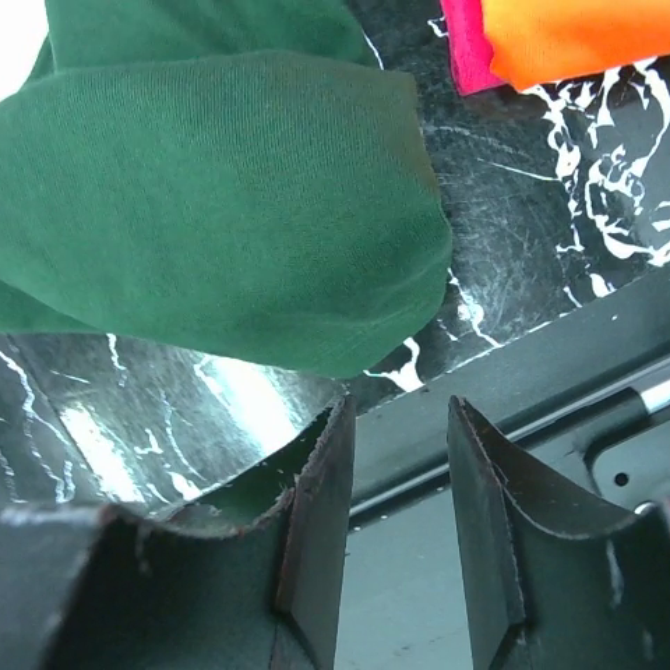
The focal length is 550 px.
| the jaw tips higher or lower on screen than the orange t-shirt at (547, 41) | Lower. |
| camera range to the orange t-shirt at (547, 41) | 16.2 centimeters. |
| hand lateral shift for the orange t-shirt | 4.4 centimeters to the right. |
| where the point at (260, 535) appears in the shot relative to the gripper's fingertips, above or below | Below. |
